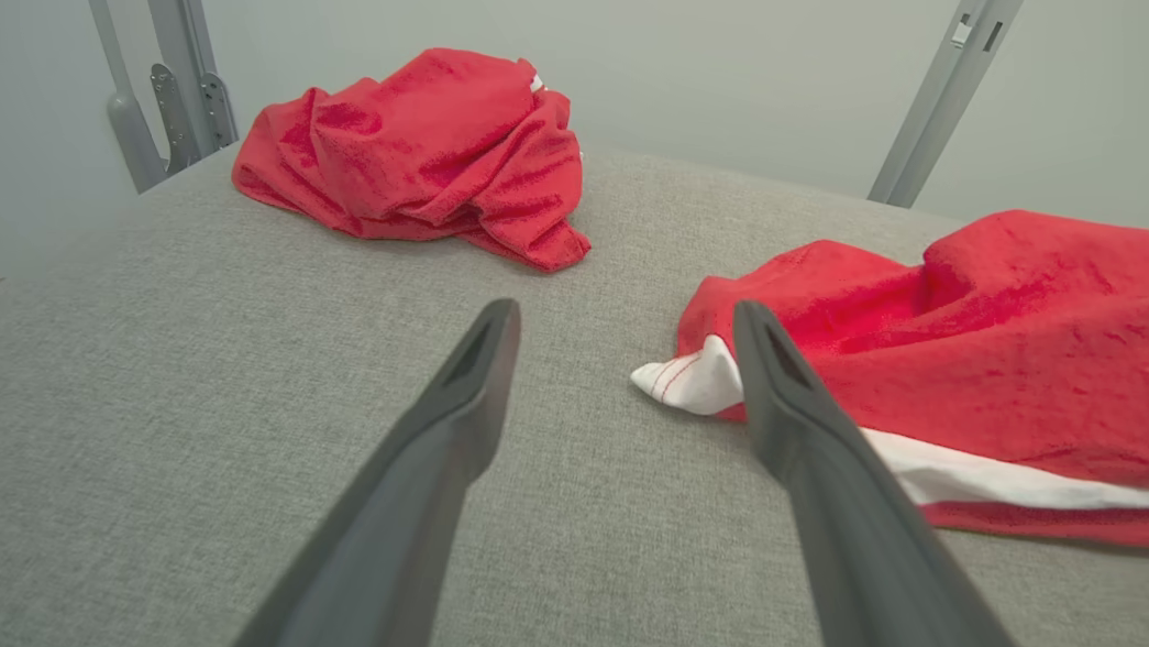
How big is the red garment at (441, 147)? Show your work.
Physical span ≈ 19.4 cm
Opposite edges: (260, 115), (581, 173)
Apparent span = √((581 - 260)² + (173 - 115)²) = 326 px
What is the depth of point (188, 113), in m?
0.752
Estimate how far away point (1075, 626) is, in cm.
17.9
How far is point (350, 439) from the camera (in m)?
0.196
